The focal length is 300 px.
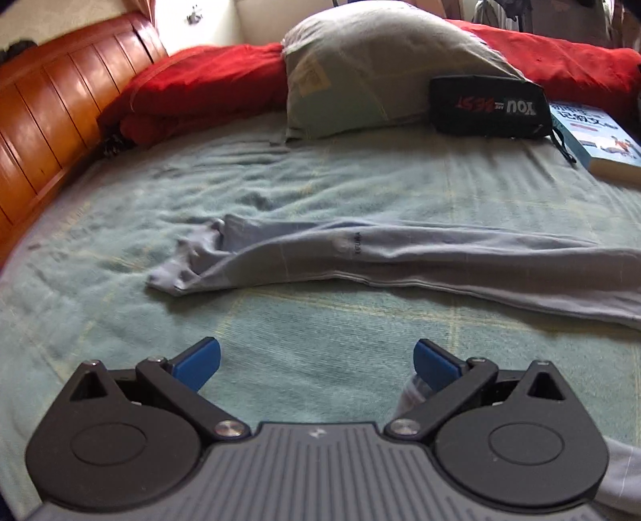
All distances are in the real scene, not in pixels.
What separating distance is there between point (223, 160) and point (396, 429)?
46.3 cm

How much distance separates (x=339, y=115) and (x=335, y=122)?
13 mm

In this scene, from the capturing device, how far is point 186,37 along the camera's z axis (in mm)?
1196

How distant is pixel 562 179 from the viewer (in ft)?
0.85

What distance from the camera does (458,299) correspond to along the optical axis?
7.49 inches

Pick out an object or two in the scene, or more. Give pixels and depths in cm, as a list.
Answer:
- grey pillow [384,68]: 37.7 cm

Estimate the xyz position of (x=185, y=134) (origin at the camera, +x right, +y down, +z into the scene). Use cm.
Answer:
(-31.2, -32.3, 60.7)

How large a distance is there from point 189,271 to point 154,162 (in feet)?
1.42

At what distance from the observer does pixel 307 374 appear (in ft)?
0.58

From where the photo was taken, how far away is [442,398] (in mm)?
71

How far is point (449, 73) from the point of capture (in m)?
0.35

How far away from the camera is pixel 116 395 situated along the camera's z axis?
65 mm

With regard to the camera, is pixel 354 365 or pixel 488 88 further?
pixel 488 88

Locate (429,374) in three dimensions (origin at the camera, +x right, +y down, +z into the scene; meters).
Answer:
(0.049, 0.045, 0.118)

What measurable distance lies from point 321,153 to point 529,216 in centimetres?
27.2

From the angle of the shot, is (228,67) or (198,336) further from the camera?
(228,67)

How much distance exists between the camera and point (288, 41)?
647 millimetres

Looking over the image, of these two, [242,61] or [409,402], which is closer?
[409,402]
